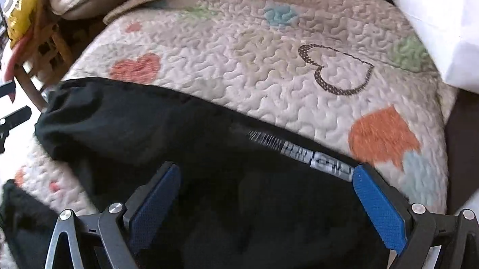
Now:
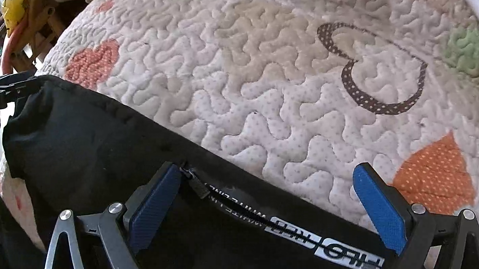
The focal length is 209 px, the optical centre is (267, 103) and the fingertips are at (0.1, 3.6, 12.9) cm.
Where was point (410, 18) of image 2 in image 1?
[362, 37]
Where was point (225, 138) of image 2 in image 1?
[249, 111]
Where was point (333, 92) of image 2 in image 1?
[310, 84]
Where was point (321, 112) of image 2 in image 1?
[303, 94]
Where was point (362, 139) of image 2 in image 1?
[329, 107]
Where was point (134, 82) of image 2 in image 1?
[179, 82]
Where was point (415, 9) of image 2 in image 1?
[365, 30]
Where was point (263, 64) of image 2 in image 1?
[267, 70]
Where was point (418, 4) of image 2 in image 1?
[368, 26]
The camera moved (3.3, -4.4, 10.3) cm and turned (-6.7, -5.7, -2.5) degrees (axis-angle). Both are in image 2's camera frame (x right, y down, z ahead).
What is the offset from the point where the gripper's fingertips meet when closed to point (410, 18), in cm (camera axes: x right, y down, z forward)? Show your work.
Match in image 1: (362, 37)
Lens distortion: too large to triangulate
Estimated depth: about 19.4 cm
Right of the camera: about 17.3 cm
Down from the camera: about -10.3 cm
From the fingertips = (right, down, depth) - fingertips = (17.3, -10.3, 19.4) - (0.1, 3.6, 12.9) = (17.2, -13.9, 6.5) cm
Would the fingertips close on that exact spot? no
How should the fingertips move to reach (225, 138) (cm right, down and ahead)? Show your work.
Match in image 1: (249, 111)
Lens distortion: small
Corrected for the turn = (249, 111) rotated by (6.7, 5.7, 2.5) degrees = (270, 86)
Disparity in y = 86 - 138 = -52 px
Pixels from centre = 86 - 103 = -17 px
Depth = (focal length * move down - pixels from centre * move ahead) / disparity = (209 * (-4.4) - (-17) * 10.3) / (-52) = (-919.6 - (-175.1)) / (-52) = -744.5 / (-52) = 14.3 cm
Right of the camera = (x - centre x) * depth / focal length = (225 - 267) * 14.3 / 209 = -2.9 cm
Down from the camera = (y - centre y) * depth / focal length = (138 - 103) * 14.3 / 209 = 2.4 cm
From the fingertips = (right, down, depth) - fingertips = (-2.9, 2.4, 14.3) - (0.1, 3.6, 12.9) = (-3.0, -1.2, 1.4) cm
Would the fingertips close on that exact spot? no
